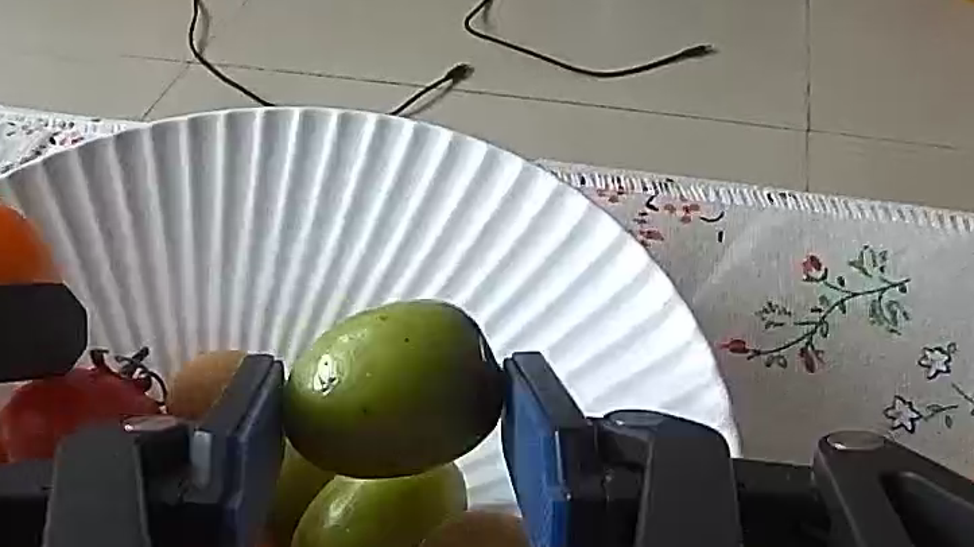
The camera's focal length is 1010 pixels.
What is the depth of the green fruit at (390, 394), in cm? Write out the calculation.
Real size ~ 2.3 cm
Edges: (361, 312), (419, 472)
Size in the image = sqrt((419 - 361)**2 + (472 - 312)**2) = 170 px
Depth = focal length * real size / size in the image = 1010 * 2.3 / 170 = 13.7 cm
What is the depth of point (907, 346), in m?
0.217
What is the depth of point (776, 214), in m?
0.254
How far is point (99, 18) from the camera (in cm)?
108.9
